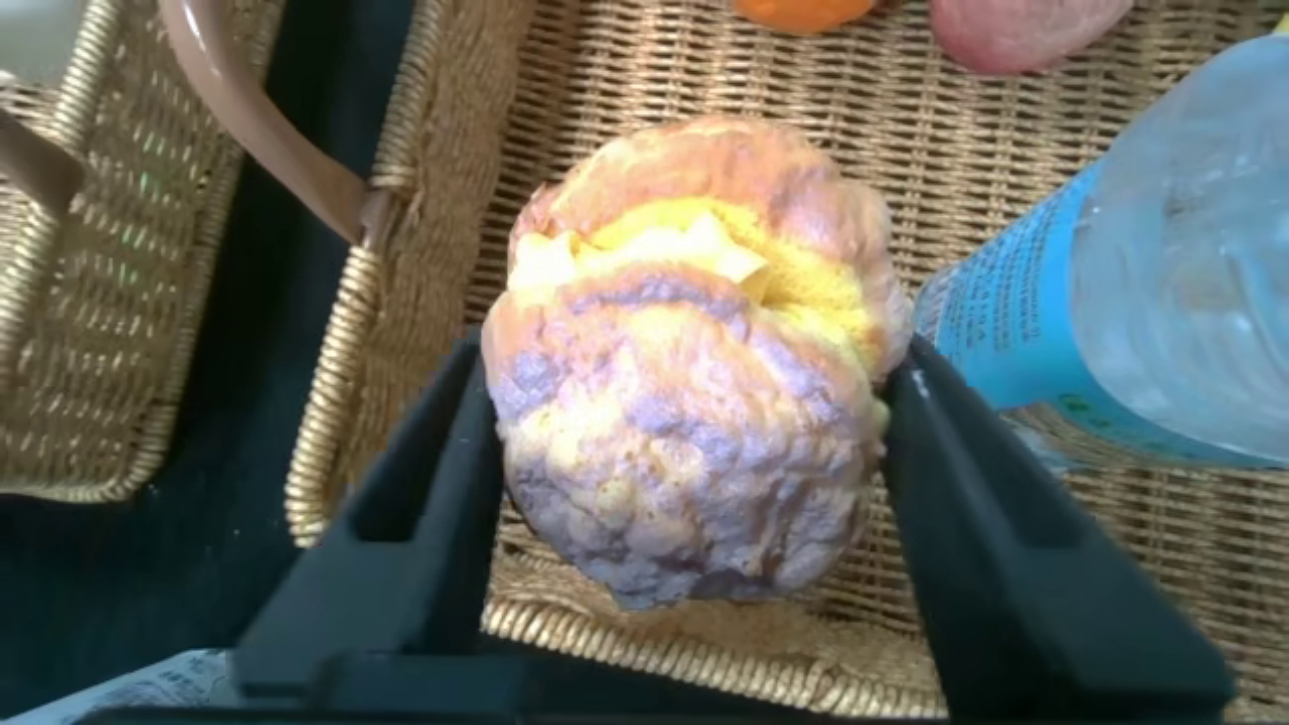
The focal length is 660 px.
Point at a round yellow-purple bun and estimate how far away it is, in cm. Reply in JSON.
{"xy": [693, 353], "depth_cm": 8.2}
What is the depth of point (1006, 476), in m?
0.083
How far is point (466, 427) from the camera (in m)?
0.092
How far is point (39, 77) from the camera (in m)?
0.231
